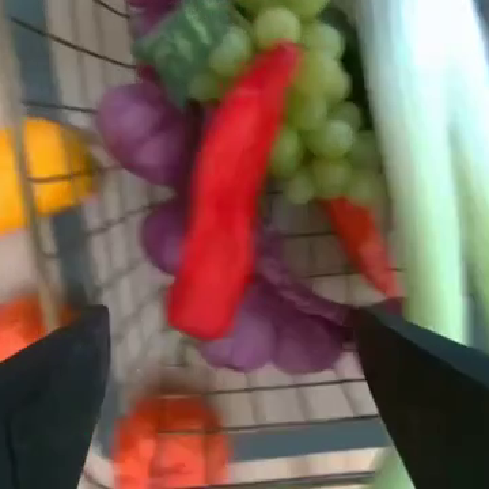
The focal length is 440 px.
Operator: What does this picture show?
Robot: A blurry close-up from a gripper's camera shows colorful fruit and vegetables, possibly toys, in and around a wire basket.
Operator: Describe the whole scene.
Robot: Two dark gripper fingers reach in from the lower corners over a wire basket. A long red pepper-like item sits near the middle, with green grapes, round purple pieces and long pale green stalks around it. Orange and yellow items appear along the left side and bottom, and much of the view is blurred.
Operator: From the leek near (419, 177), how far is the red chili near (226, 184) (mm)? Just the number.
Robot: 79
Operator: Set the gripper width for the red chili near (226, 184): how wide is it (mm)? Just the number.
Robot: 29
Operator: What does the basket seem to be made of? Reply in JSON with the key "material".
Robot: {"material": "metal wire"}
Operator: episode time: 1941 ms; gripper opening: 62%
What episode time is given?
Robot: 1941 ms
